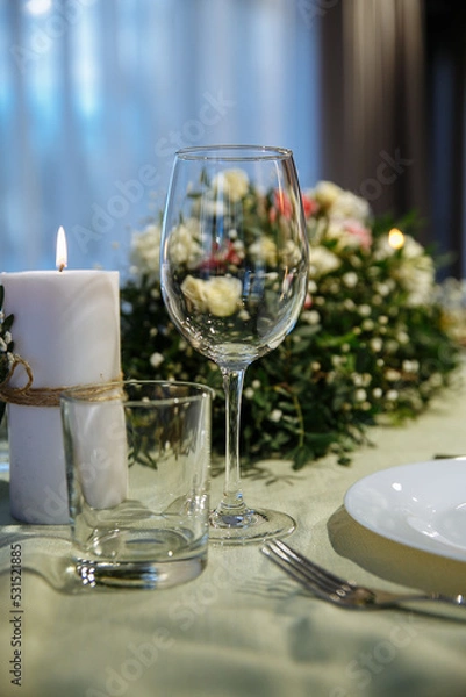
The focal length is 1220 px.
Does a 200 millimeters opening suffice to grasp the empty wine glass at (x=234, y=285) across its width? Yes.
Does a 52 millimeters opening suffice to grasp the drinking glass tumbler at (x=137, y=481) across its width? No.
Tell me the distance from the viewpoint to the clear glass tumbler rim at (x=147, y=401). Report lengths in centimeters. 61.0 centimeters.
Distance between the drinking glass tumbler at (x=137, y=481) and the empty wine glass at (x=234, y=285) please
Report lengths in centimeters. 11.9 centimeters.
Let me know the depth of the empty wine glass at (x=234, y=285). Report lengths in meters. 0.663 meters.
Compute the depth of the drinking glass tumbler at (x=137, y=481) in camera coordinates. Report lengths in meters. 0.630 meters.
